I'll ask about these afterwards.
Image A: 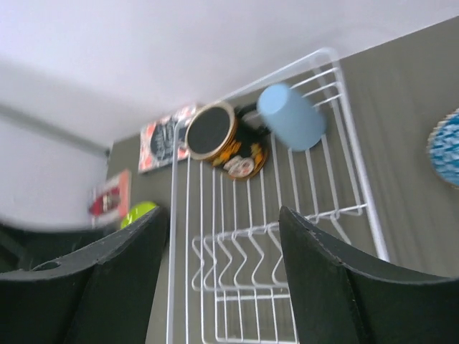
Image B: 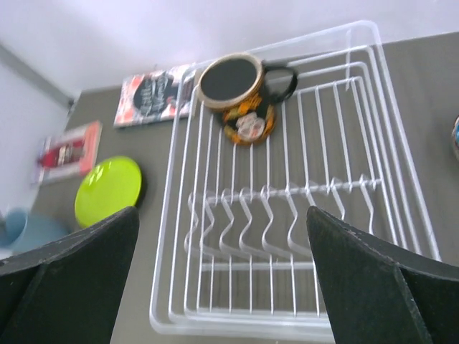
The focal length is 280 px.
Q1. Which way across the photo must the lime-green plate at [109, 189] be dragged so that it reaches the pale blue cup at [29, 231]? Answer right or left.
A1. left

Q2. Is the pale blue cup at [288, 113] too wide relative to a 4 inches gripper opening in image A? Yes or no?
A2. No.

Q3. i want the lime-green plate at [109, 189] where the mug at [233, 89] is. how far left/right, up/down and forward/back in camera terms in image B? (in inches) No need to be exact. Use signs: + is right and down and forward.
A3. (10, -6, -6)

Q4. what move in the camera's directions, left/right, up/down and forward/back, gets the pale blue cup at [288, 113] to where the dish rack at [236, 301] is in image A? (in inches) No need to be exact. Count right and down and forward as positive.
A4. (-3, 12, 3)

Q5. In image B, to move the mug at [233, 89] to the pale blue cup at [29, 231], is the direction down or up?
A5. down

